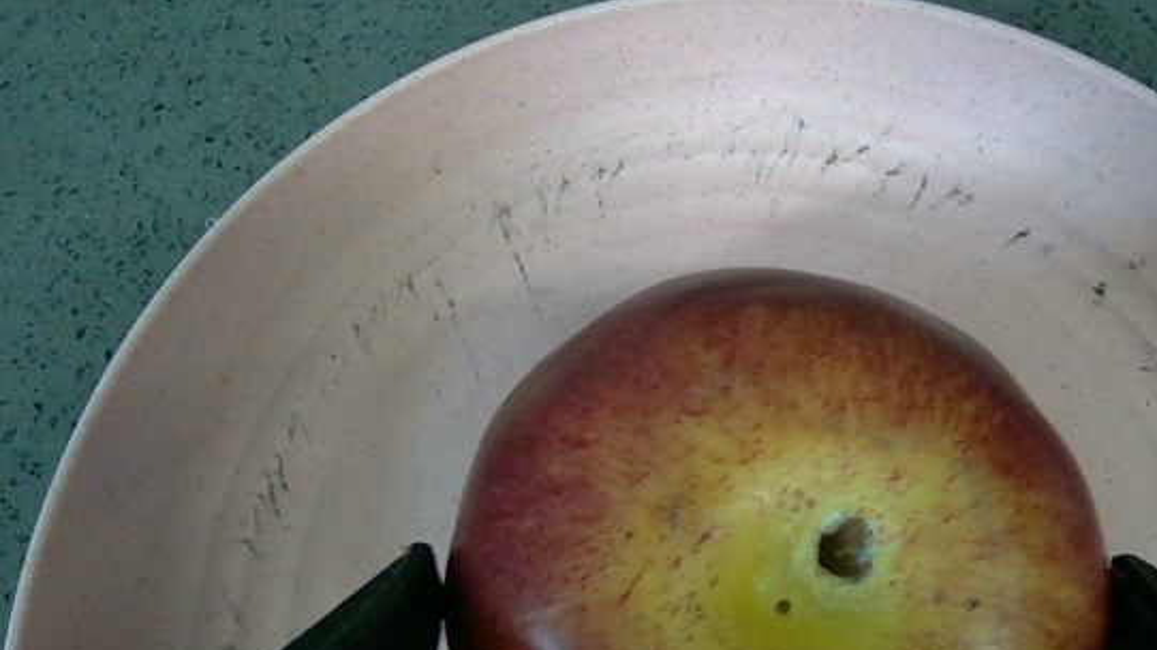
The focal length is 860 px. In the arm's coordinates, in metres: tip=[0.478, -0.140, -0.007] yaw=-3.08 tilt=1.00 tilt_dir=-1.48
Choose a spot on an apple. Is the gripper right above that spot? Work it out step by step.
Apple: at (775, 606)
Spot straight below the gripper: (757, 581)
Error right in the picture ~ 0.001 m
Error up in the picture ~ -0.008 m
Picture right, in the arm's axes = (cos(yaw), sin(yaw)) = (cos(-3.08), sin(-3.08)) = (-0.998, -0.062)
Picture up, in the arm's axes = (-sin(yaw), cos(yaw)) = (0.062, -0.998)
Move = error right * picture right + error up * picture up = 0.001 * (-0.998, -0.062) + (-0.008) * (0.062, -0.998) = (-0.001, 0.008) m
New position = tip + move = (0.478, -0.140) + (-0.001, 0.008) = (0.477, -0.132) m
Length of the move = sqrt((-0.001)**2 + 0.008**2) = 0.008 m
Lined up (within 0.02 m)? 0.008 < 0.02, so yes
